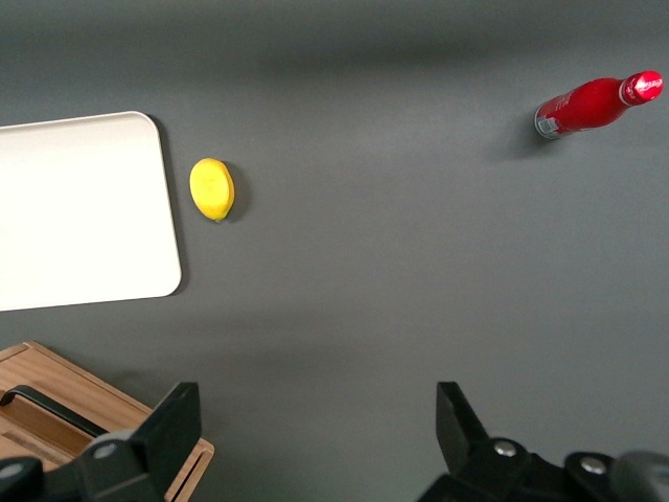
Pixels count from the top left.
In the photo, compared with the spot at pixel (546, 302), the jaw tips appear lower.
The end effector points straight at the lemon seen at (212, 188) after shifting 164 millimetres to the left and 87 millimetres up.
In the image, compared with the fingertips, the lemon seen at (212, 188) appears higher.
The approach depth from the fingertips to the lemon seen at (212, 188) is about 402 millimetres.
